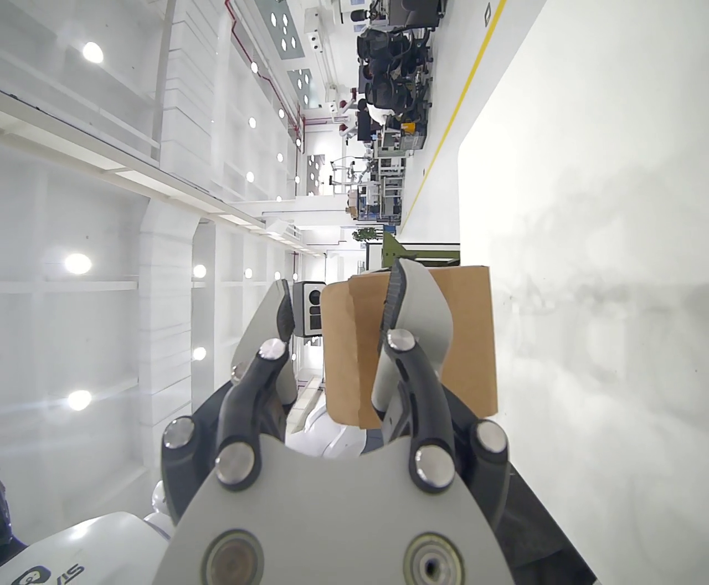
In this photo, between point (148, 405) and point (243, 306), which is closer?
point (148, 405)

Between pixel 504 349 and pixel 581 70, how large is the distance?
1.167 feet

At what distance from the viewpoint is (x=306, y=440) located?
0.51 m

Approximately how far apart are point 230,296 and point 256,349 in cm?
498.7

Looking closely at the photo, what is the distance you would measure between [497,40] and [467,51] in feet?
1.59

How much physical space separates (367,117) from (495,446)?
11.365 feet

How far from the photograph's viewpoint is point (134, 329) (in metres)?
3.58

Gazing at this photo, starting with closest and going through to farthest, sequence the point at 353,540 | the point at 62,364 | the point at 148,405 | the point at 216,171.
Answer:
the point at 353,540 → the point at 62,364 → the point at 148,405 → the point at 216,171

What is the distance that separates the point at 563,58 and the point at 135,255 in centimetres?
462.0

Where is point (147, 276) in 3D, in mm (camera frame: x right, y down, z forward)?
(-2779, -34, 3566)

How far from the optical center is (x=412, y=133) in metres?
2.97

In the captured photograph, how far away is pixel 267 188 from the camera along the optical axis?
5.25 metres

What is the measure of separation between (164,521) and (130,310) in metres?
4.20

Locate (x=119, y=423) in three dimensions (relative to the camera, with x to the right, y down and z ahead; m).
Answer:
(-3.034, 1.930, 3.296)

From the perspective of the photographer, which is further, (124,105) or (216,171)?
(216,171)

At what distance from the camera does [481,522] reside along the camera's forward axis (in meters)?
0.05

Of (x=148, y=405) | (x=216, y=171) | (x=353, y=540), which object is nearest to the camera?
(x=353, y=540)

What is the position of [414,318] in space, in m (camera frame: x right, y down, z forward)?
(0.024, 0.014, 0.094)

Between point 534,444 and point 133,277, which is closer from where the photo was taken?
point 534,444

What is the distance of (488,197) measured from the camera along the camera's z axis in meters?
0.45

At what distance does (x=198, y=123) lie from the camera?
12.371 feet

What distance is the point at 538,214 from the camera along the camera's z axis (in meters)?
0.32

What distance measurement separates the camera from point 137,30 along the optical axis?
3.11 m
